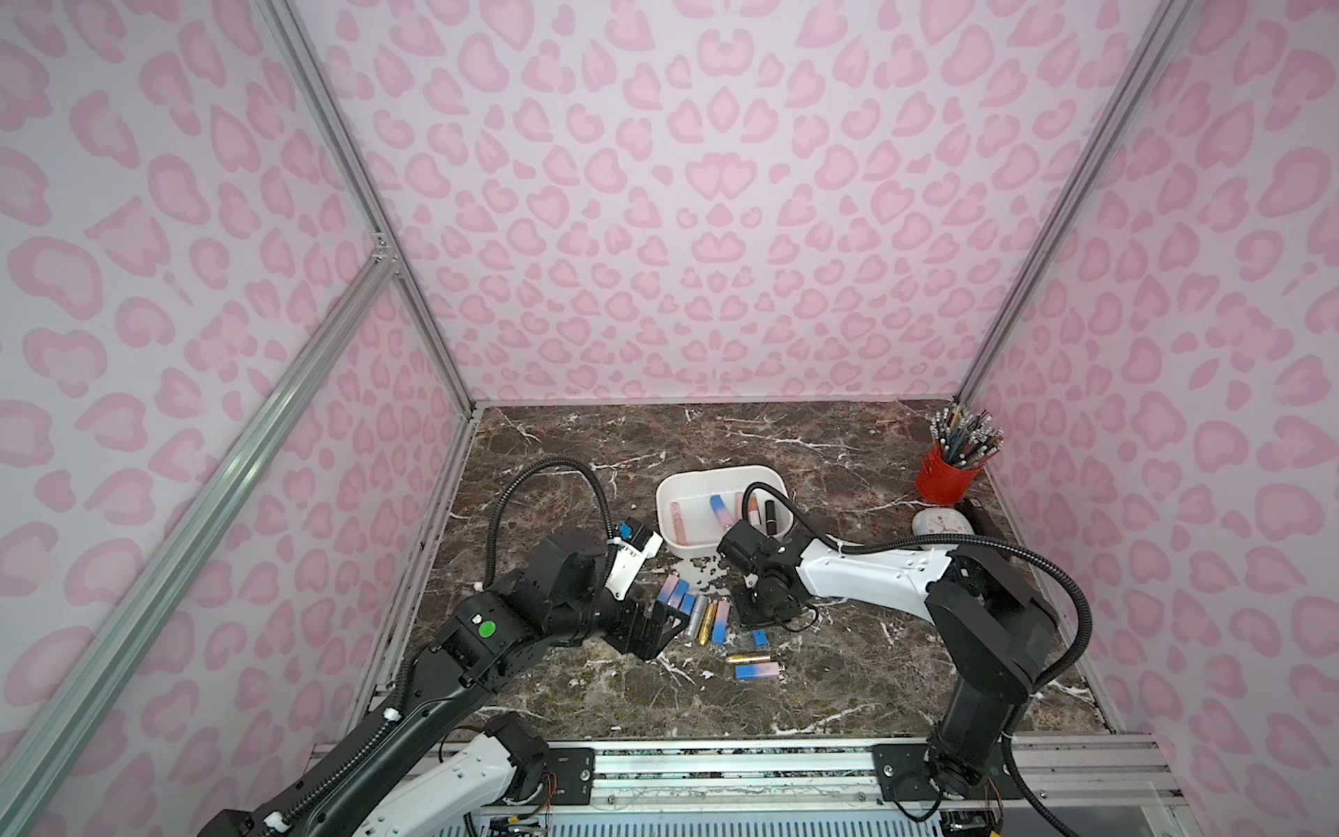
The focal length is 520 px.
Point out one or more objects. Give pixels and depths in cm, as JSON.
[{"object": "aluminium base rail", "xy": [1074, 775], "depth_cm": 76.3}, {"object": "bundle of pencils", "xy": [971, 437], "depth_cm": 92.2}]
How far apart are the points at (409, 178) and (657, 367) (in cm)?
58.0
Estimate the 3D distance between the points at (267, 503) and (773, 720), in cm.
79.3
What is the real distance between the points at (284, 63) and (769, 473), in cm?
97.6
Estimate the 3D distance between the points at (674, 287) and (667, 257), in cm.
7.0
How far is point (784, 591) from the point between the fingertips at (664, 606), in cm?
16.3
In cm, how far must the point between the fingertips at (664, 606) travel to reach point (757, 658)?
24.2
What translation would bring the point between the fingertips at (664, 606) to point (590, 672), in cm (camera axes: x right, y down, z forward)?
-12.8, 15.3, 14.8
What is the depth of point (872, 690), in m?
0.828
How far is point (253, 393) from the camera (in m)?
0.692
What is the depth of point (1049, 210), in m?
0.929
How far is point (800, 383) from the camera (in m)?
1.253
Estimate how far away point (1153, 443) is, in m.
0.787
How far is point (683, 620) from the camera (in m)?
0.659
